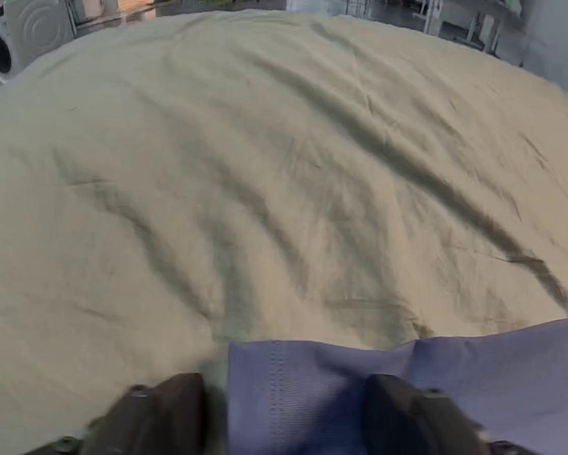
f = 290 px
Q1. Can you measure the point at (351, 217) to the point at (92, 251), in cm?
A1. 13.3 centimetres.

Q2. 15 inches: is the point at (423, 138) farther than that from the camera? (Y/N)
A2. N.

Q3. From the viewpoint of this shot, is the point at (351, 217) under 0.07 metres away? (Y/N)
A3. N.

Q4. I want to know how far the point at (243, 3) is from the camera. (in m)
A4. 3.872 metres.

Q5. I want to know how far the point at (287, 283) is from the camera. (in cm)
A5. 11.9 centimetres.

